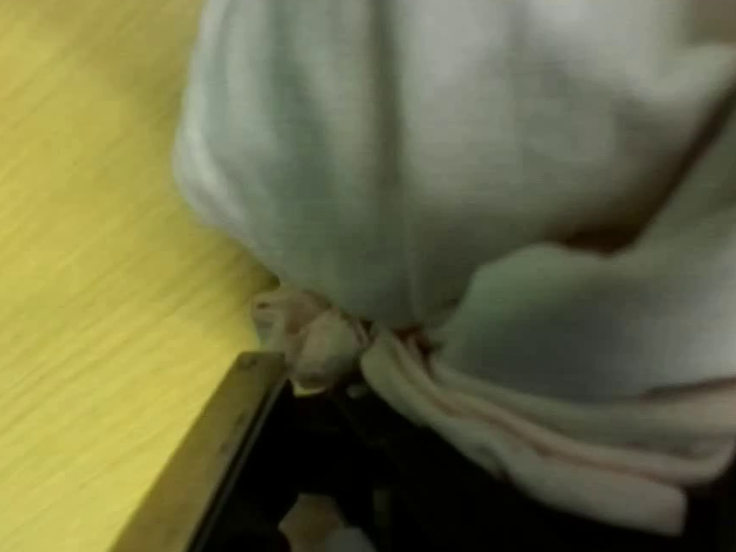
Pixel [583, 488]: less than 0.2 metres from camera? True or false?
True.
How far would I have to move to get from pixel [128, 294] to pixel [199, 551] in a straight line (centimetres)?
15.3 centimetres.
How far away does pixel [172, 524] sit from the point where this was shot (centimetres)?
8.8 centimetres.
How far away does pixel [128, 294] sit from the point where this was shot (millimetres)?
220 millimetres.
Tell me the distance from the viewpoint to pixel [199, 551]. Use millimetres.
83 millimetres.
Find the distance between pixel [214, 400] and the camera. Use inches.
4.6 inches.
